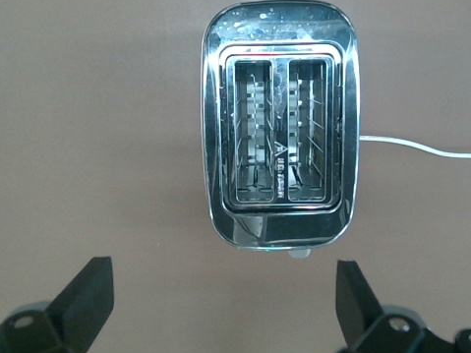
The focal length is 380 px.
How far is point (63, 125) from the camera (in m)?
0.554
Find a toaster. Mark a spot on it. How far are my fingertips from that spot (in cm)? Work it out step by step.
Where the fingertips would meet: pixel (228, 268), depth ≈ 16.4 cm
Toaster: pixel (278, 140), depth ≈ 37.5 cm
Forward = object depth - fingertip depth = 37.5 - 16.4 = 21.1 cm
Right of the fingertips ≈ 3.6 cm
Down from the fingertips ≈ -5.0 cm
Straight-line distance = sqrt(forward^2 + right^2 + down^2) = sqrt(21.1^2 + 3.6^2 + (-5.0)^2) = 22.0 cm
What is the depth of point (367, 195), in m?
0.568
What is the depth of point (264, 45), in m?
0.359
